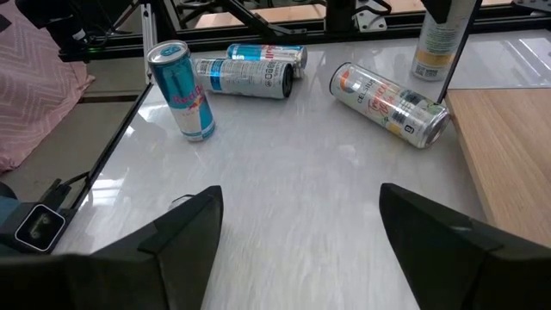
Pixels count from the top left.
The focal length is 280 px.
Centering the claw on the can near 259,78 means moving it three centimetres to the left and one centimetre up.
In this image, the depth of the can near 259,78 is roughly forty-three centimetres.
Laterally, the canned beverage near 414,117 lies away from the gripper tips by sixteen centimetres to the right.
